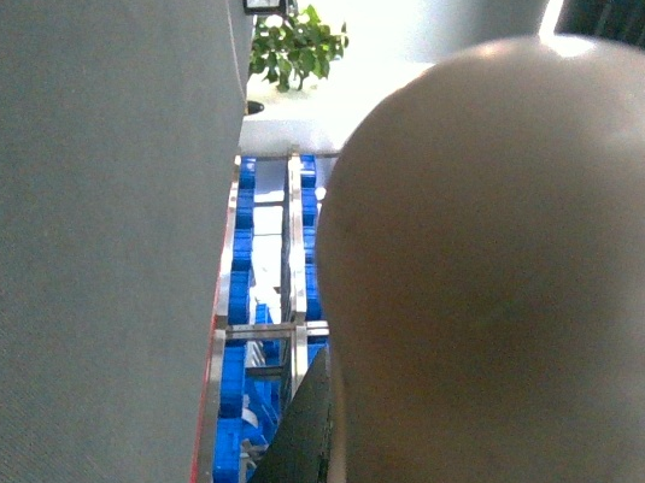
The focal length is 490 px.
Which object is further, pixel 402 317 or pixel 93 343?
pixel 93 343

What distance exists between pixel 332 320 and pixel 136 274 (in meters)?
0.453

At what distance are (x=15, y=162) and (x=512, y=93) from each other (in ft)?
1.032

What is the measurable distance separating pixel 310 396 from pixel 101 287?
1.182 ft

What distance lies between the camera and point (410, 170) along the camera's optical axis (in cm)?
5.8

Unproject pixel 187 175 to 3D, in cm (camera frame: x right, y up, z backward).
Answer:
(-19.8, 9.8, -71.5)

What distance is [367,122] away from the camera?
0.065m

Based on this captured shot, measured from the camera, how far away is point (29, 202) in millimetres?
303

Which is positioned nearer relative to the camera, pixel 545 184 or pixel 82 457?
pixel 545 184

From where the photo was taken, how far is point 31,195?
0.307m

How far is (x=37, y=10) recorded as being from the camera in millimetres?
330

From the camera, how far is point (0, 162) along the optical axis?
27.8cm

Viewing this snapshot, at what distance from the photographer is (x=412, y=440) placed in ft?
0.200

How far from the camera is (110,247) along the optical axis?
42.1 cm

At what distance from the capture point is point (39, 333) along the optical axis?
30.3 cm

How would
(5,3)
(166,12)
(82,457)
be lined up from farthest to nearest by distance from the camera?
1. (166,12)
2. (82,457)
3. (5,3)

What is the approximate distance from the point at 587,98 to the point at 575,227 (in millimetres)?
15

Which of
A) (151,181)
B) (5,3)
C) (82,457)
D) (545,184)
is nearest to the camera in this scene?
(545,184)

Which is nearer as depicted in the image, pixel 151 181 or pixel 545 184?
pixel 545 184

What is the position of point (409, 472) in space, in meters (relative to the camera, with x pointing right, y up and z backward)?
(0.011, -0.030, -0.062)

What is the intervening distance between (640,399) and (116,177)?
463 mm

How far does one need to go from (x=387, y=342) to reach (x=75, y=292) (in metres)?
0.348

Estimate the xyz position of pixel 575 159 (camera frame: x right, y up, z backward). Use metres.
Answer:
(0.027, 0.009, -0.052)
